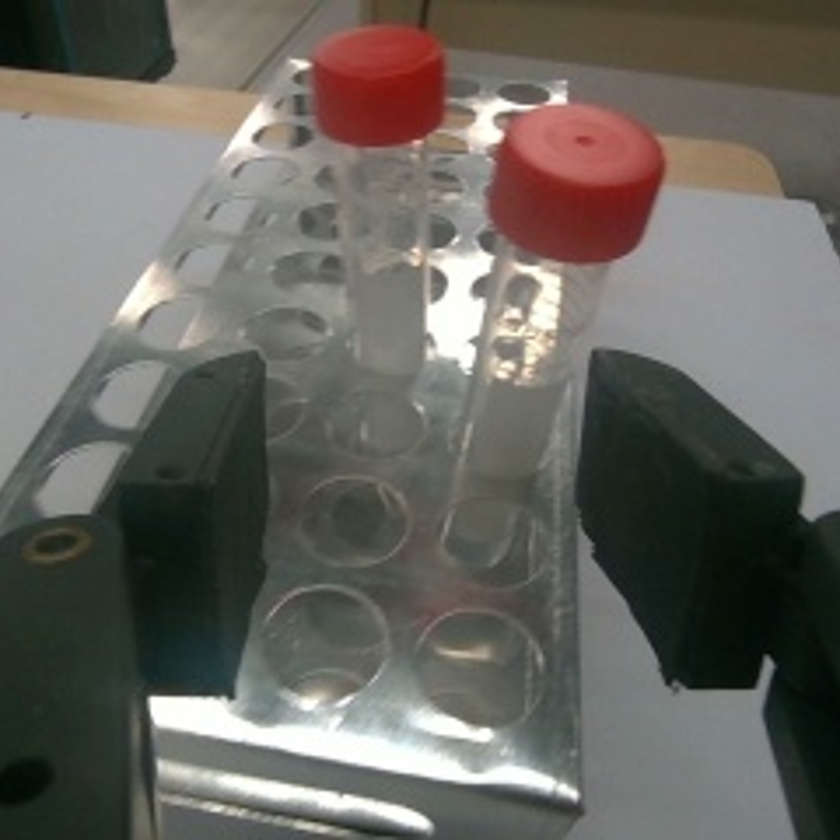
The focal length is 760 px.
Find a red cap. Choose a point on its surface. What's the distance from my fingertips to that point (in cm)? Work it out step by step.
Where the fingertips would meet: pixel (430, 464), depth ≈ 11.2 cm
Red cap: pixel (379, 61), depth ≈ 11.3 cm
Ahead = object depth − fingertip depth = 11.3 − 11.2 = 0.1 cm
Right of the fingertips ≈ -0.7 cm
Down from the fingertips ≈ -6.0 cm
Total distance = √(ahead² + right² + down²) = √(0.1² + (-0.7)² + (-6.0)²) = 6.0 cm
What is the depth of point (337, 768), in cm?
10.3
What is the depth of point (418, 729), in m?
0.106
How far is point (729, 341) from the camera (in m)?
0.286
